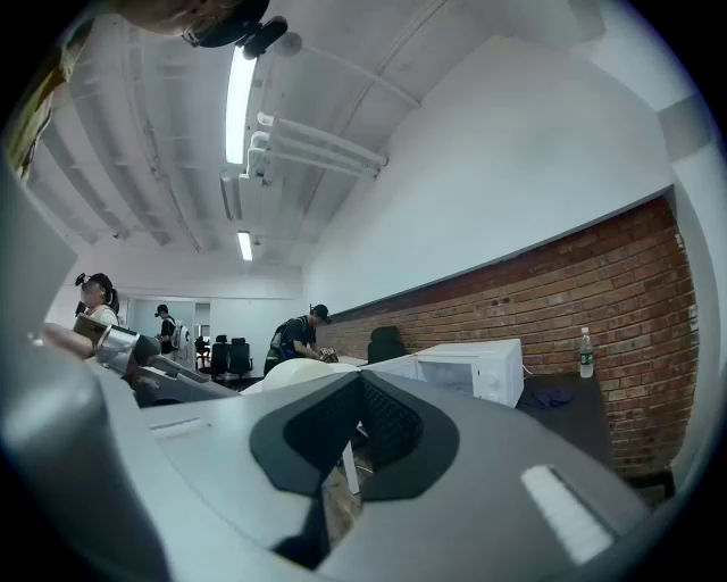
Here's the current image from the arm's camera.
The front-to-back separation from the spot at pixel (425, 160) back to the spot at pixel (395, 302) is 0.52 metres.
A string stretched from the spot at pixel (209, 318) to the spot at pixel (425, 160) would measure 5.39 metres.
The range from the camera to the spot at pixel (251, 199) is 1.81 metres.
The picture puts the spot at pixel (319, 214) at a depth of 2.85 metres.
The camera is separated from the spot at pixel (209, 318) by 3.50 metres.
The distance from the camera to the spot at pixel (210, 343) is 3.34 metres.
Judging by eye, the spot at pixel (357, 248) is 2.08 metres from the camera.
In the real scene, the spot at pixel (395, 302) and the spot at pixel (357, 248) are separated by 0.85 metres, point to point.
